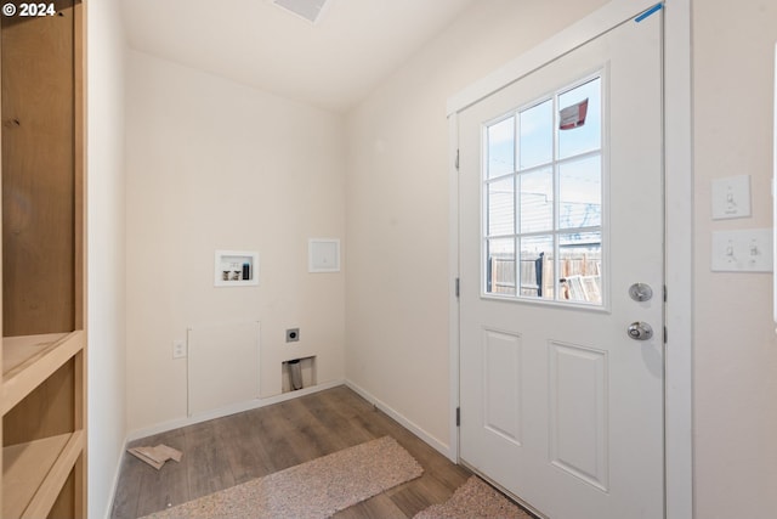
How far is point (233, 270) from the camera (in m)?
2.631
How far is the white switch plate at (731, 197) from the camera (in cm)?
102.5
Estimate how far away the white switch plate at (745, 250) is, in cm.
100.8
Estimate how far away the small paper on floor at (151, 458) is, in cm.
201.8
